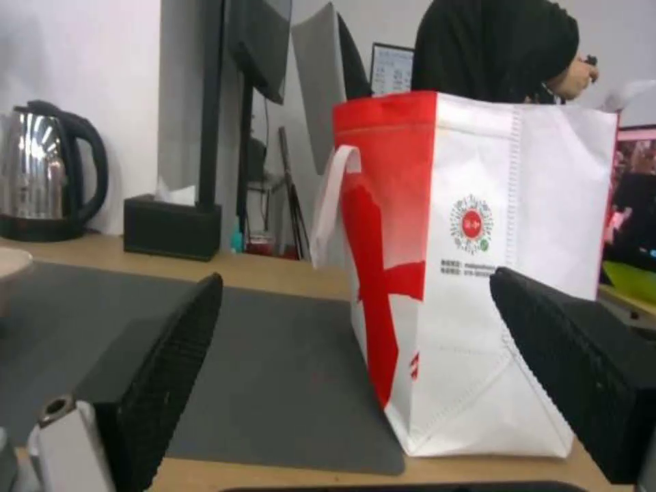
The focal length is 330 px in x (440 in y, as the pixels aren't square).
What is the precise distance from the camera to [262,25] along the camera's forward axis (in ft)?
3.295

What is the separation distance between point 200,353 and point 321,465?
25.9 cm

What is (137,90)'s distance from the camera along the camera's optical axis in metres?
0.849

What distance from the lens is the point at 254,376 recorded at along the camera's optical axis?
435mm

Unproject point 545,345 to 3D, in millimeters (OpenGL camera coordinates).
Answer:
(62, -21, -95)

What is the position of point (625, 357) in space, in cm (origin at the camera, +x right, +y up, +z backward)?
(6.6, -1.8, -7.4)

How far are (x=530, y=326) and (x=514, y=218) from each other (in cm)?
26.2

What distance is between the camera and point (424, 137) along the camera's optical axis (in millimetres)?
326

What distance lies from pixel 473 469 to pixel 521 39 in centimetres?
83.3

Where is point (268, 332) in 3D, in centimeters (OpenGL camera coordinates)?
(-10.0, -10.4, -54.5)

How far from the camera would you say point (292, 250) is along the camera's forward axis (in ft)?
10.266

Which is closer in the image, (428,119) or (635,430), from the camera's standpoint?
(635,430)

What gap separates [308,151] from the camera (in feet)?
9.794

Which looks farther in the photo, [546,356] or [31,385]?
[31,385]

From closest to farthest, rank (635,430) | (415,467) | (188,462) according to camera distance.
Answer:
(635,430), (188,462), (415,467)

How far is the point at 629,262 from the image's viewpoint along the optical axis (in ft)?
3.778

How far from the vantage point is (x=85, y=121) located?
2.600 feet

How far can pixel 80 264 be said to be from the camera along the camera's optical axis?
0.680 m

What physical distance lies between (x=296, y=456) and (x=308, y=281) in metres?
0.485

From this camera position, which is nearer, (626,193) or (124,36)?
(124,36)

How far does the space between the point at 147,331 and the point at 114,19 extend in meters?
0.981

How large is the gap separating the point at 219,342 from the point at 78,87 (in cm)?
71.6

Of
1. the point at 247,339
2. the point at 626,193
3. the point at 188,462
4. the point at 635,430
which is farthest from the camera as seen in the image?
the point at 626,193
